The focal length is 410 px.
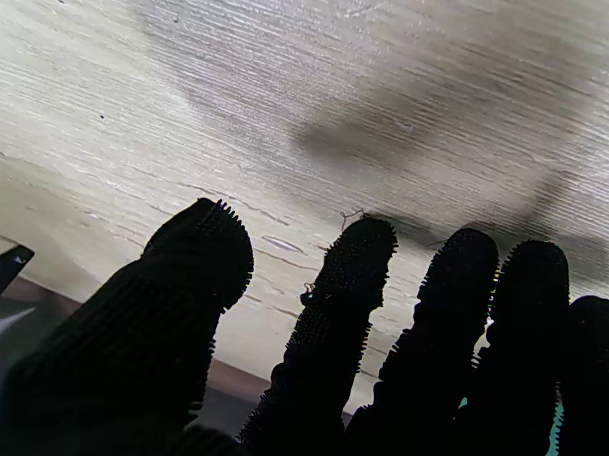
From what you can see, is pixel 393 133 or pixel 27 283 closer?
pixel 393 133

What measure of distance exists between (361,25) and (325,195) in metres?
0.062

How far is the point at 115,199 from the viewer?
8.57 inches

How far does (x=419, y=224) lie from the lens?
0.125m

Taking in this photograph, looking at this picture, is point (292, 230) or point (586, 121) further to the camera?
point (292, 230)

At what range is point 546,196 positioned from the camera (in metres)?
0.093

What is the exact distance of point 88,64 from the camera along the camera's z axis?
131mm

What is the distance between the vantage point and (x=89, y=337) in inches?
2.58

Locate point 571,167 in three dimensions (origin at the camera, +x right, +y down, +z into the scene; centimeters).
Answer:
(5.9, -1.3, 8.4)

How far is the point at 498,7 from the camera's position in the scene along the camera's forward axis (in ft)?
0.215

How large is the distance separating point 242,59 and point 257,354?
34.3 centimetres

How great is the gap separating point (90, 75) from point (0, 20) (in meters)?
0.027

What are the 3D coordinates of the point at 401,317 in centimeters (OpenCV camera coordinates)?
(4.7, 4.3, 19.2)

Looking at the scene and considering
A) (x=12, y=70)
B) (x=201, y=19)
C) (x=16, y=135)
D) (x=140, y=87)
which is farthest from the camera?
(x=16, y=135)

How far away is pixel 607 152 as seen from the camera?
0.077 metres

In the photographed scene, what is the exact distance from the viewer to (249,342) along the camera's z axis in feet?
1.212

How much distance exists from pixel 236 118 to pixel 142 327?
2.80 inches

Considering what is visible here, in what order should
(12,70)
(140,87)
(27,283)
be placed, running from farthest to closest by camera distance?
1. (27,283)
2. (12,70)
3. (140,87)

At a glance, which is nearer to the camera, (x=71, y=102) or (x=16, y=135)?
(x=71, y=102)

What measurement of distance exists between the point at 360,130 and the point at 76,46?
0.282ft

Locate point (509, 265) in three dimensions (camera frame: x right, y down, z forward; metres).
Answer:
(0.054, 0.010, 0.102)

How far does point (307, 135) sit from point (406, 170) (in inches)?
1.14

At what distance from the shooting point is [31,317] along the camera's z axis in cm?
57.2
